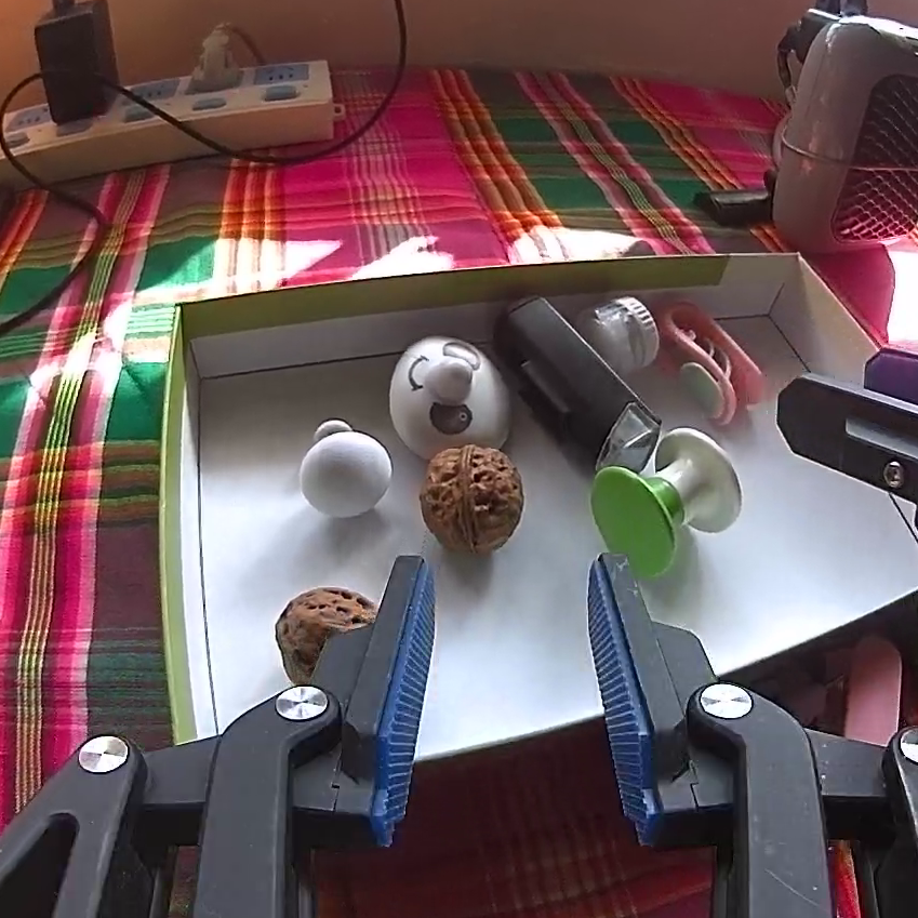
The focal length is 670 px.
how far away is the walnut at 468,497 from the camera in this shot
Around 173 mm.
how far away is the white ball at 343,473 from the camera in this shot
Around 175 mm.
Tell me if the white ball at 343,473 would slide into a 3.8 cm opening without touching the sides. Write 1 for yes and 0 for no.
1
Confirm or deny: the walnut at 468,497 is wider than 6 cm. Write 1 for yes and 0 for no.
0
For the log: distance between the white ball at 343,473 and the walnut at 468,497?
It comes to 35 mm.
